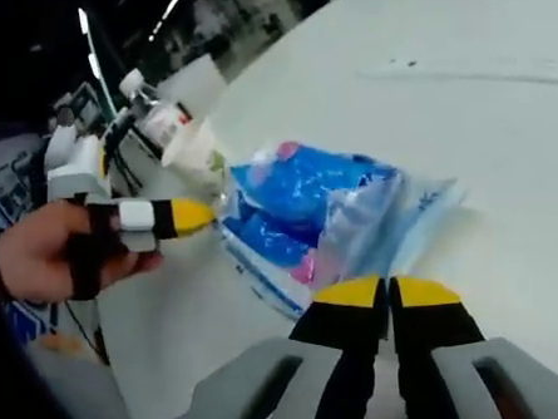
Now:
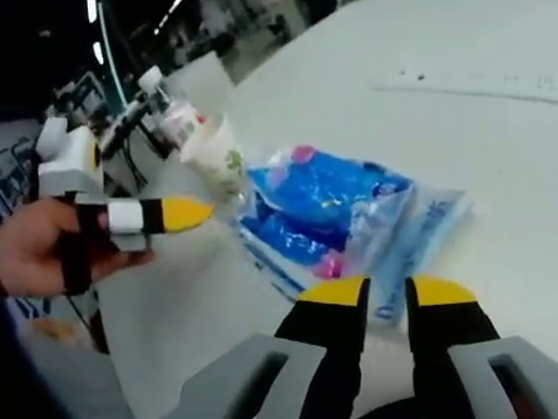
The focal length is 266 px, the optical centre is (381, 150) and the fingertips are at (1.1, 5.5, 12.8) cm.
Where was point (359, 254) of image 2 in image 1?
[339, 252]
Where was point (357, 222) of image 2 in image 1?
[333, 215]
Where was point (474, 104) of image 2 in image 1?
[470, 88]
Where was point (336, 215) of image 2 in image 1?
[314, 209]
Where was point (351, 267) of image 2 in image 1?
[330, 267]
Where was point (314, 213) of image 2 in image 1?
[293, 210]
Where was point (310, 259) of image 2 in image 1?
[288, 259]
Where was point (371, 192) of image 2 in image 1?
[358, 185]
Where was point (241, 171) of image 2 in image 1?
[224, 172]
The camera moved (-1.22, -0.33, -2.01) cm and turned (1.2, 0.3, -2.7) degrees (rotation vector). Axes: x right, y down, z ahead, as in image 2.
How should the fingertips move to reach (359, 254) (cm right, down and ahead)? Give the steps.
Same point in image 1: (339, 252)
Lens distortion: small
With the camera's turn undone = (339, 252) rotated by (-1.2, -0.3, 2.7) degrees = (332, 256)
Parallax in x = 332 − 359 = -27 px
Pixels from centre = 332 − 381 = -49 px
Depth = (focal length × move right − pixels from centre × move ahead) ÷ parallax = (266 × (-1.22) − (-49) × (-2.01)) ÷ (-27) = (-324.52 − 98.49) ÷ (-27) = -423.01 ÷ (-27) = 15.7 cm
Right of the camera ≈ -1.4 cm
Down from the camera ≈ 6.5 cm
Offset = (right, down, depth) − fingertips = (-1.4, 6.5, 15.7) − (1.1, 5.5, 12.8) = (-2.5, 1.0, 2.9) cm
Is that point where the fingertips would close? no
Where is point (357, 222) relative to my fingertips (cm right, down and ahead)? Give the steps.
Same point in image 1: (333, 215)
Lens distortion: small
With the camera's turn undone = (333, 215) rotated by (-1.2, -0.3, 2.7) degrees = (328, 219)
Parallax in x = 328 − 357 = -29 px
Pixels from centre = 328 − 381 = -53 px
Depth = (focal length × move right − pixels from centre × move ahead) ÷ parallax = (266 × (-1.22) − (-53) × (-2.01)) ÷ (-29) = (-324.52 − 106.53) ÷ (-29) = -431.05 ÷ (-29) = 14.9 cm
Right of the camera ≈ -1.4 cm
Down from the camera ≈ 4.2 cm
Offset = (right, down, depth) − fingertips = (-1.4, 4.2, 14.9) − (1.1, 5.5, 12.8) = (-2.5, -1.3, 2.1) cm
Is that point where the fingertips would close? no
